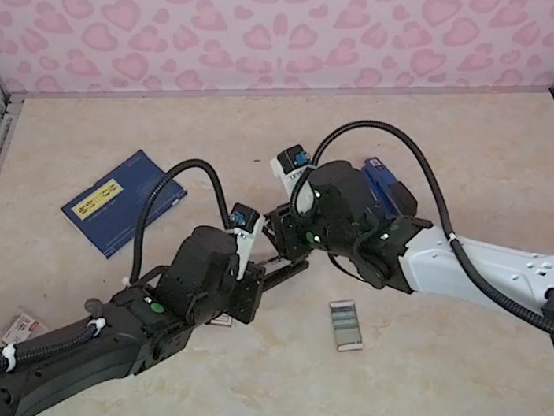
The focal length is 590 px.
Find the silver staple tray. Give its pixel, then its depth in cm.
(345, 320), 91.5 cm
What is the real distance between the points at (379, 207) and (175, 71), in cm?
63.8
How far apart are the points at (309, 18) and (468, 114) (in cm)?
38.6
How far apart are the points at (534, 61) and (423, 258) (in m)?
0.778
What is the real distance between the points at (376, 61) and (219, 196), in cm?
59.9
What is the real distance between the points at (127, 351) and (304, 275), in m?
0.441
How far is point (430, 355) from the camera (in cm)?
89.1
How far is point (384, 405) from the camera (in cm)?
84.1
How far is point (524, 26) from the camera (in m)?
1.148
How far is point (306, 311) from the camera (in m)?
0.930
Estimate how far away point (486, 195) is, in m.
1.074
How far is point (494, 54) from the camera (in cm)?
120.5
